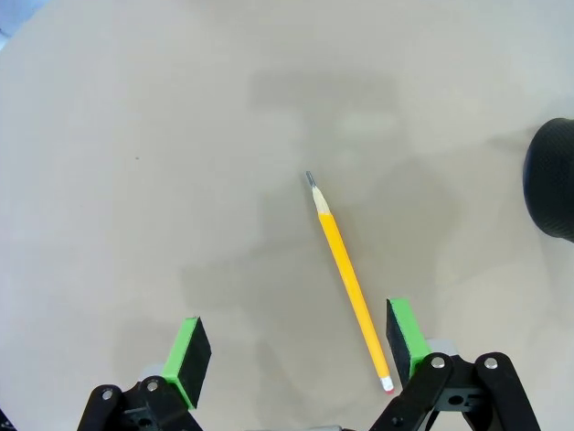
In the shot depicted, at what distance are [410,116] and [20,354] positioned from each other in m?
0.402

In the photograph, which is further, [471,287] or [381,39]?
[471,287]

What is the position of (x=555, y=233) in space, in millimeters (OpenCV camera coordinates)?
(172, 11, 163)

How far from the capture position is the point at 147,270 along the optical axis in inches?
8.00

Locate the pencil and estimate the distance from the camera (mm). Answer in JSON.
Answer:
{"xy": [349, 278], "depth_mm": 187}

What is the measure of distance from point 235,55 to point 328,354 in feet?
0.635

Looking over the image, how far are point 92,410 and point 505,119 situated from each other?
0.242 m

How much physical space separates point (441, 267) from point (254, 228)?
0.116 metres

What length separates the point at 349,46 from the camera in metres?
0.166

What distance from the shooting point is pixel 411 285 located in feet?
0.624

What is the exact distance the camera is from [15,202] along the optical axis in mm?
205

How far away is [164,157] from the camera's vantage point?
0.616 feet

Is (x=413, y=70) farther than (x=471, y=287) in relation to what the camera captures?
No

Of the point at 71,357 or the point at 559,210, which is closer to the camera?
the point at 559,210

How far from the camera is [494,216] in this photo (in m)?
0.177

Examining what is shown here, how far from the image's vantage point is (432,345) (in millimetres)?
107

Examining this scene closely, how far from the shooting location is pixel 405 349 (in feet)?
0.345

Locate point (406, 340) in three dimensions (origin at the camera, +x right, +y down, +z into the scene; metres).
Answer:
(0.042, 0.044, 0.106)
